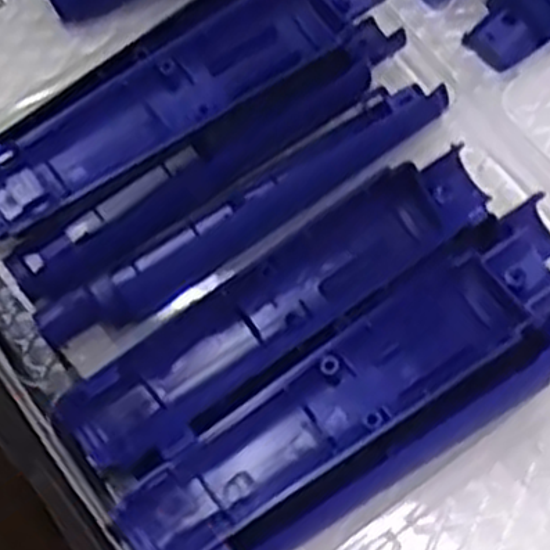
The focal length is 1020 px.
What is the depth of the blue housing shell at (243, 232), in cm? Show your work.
Edges: (49, 343), (446, 89)
Actual span ≈ 17.1 cm
Span in the image = √((446 - 49)² + (343 - 89)²) = 471 px
Depth = focal length · actual span / span in the image = 1020 · 17.1 / 471 = 37.0 cm
